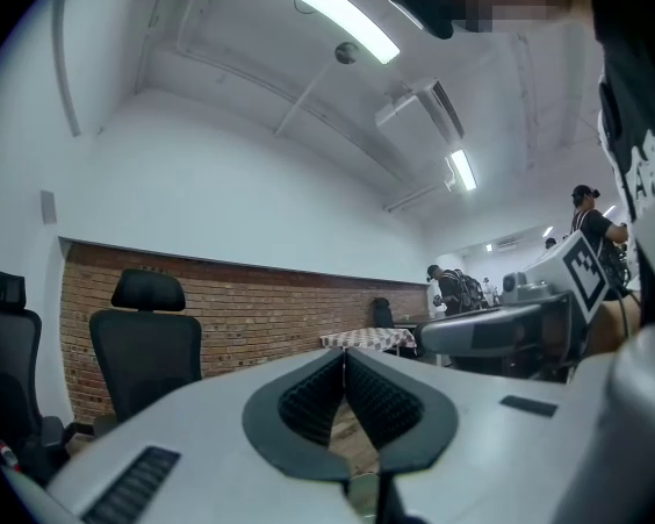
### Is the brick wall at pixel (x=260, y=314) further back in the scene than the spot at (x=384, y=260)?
no

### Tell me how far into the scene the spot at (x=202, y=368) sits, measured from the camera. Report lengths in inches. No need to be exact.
approx. 44 inches

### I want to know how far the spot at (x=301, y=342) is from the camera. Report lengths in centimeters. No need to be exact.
approx. 170 centimeters

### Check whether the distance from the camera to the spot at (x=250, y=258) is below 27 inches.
no

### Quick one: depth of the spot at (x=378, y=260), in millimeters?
approx. 2639 millimeters

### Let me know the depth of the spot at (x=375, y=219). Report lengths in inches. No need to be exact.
approx. 113 inches

